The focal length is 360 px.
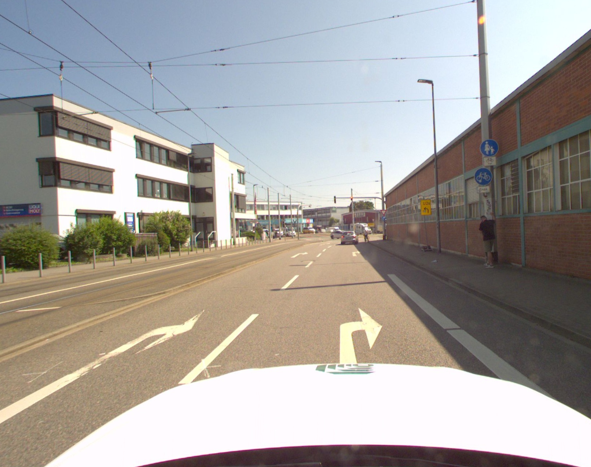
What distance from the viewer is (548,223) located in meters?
8.63

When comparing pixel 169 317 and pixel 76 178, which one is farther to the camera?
pixel 76 178

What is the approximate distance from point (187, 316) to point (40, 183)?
25.5 m

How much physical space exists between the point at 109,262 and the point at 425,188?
2042 cm

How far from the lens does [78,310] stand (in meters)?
7.77

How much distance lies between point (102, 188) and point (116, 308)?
2874 cm

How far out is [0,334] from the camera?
622 centimetres

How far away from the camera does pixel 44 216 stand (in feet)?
87.6

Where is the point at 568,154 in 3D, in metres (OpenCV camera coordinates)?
(6.66, -1.90, 7.84)

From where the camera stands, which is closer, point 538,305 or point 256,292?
point 538,305

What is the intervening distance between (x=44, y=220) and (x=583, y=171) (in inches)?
1201

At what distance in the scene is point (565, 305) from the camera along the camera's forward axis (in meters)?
5.45

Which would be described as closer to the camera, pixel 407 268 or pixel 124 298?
pixel 124 298

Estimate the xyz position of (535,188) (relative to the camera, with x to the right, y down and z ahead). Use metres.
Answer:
(6.96, -1.26, 9.45)

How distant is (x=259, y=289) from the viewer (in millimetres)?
9733

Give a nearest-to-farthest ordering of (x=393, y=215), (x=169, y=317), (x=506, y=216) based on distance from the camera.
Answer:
(x=169, y=317) → (x=506, y=216) → (x=393, y=215)

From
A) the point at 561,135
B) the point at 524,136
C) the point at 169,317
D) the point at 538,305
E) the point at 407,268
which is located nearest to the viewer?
the point at 538,305

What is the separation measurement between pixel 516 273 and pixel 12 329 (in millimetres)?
10897

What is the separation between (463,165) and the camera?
14.8m

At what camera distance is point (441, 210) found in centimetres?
1948

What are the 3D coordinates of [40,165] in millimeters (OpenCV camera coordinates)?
(-16969, -4537, 26548)

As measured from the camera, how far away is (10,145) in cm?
2735

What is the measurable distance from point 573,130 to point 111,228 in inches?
1035
